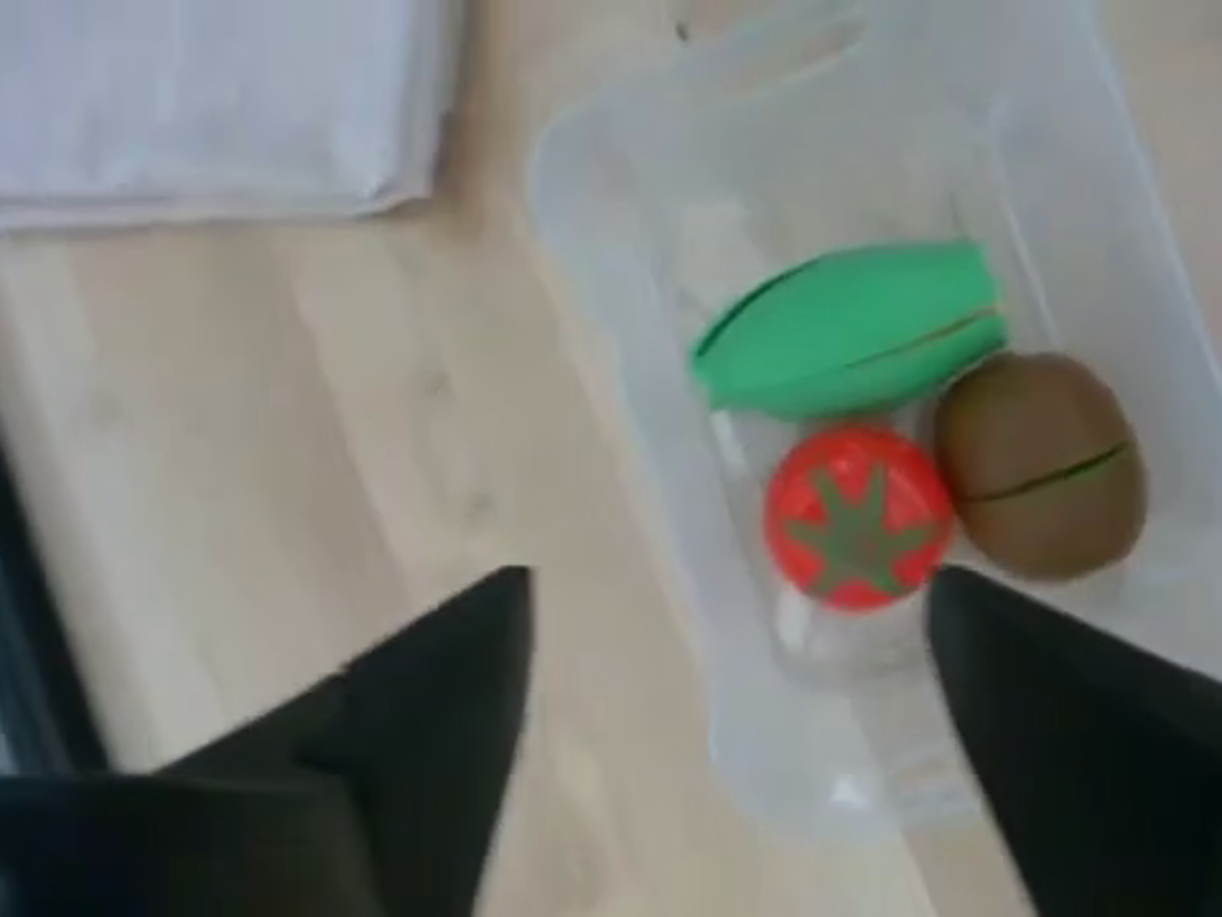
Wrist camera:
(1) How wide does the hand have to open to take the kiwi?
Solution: 4.9 cm
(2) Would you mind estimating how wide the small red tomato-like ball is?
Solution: 5.0 cm
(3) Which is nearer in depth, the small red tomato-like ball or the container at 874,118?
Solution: the small red tomato-like ball
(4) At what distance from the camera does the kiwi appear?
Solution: 21.2 cm
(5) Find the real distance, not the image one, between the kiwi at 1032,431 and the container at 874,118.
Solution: 11.8 cm
